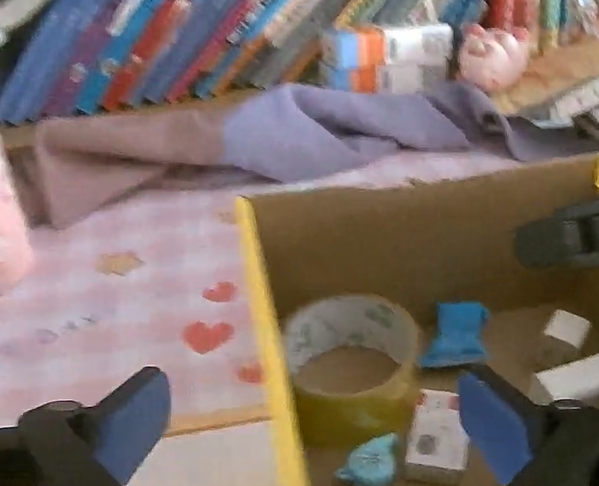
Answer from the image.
[request] distance camera the point at (556, 61)
Use metres. Tell me briefly.
[reply] Around 0.660 m.
[request] distance camera the point at (53, 426)
Use metres. Tell me briefly.
[reply] Around 0.090 m.
[request] distance camera the point at (551, 55)
Use metres. Tell me briefly.
[reply] Around 0.676 m.
[request] distance camera the point at (125, 263)
Use metres. Tell me briefly.
[reply] Around 0.496 m.
